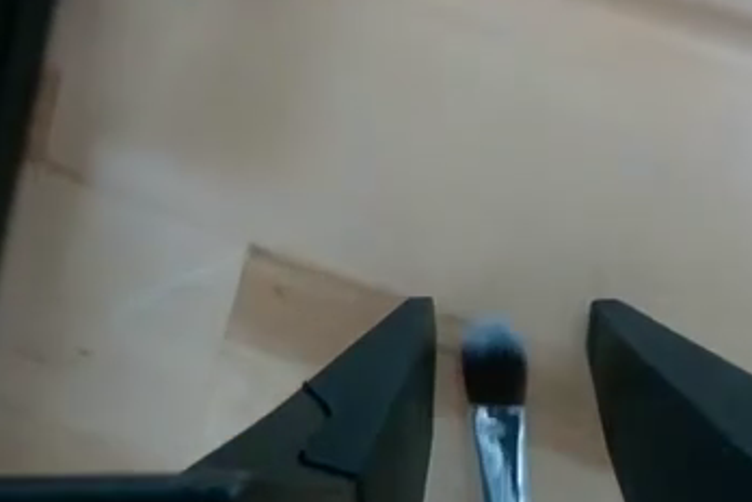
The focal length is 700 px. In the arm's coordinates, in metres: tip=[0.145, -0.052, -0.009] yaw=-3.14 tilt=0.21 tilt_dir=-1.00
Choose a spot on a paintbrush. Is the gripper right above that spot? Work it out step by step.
Paintbrush: pixel (495, 407)
Spot straight below the gripper: (516, 329)
Gap right in the picture: about -0.003 m
Gap up in the picture: about -0.012 m
Picture right, in the arm's axes = (cos(yaw), sin(yaw)) = (cos(-3.14), sin(-3.14)) = (-1.000, -0.002)
Picture up, in the arm's axes = (-sin(yaw), cos(yaw)) = (0.002, -1.000)
Move = gap right * picture right + gap up * picture up = -0.003 * (-1.000, -0.002) + (-0.012) * (0.002, -1.000) = (0.003, 0.012) m
New position = tip + move = (0.145, -0.052) + (0.003, 0.012) = (0.148, -0.040) m
Length of the move = sqrt(0.003^2 + 0.012^2) = 0.012 m
Lined up (within 0.02 m)? 0.012 < 0.02, so yes
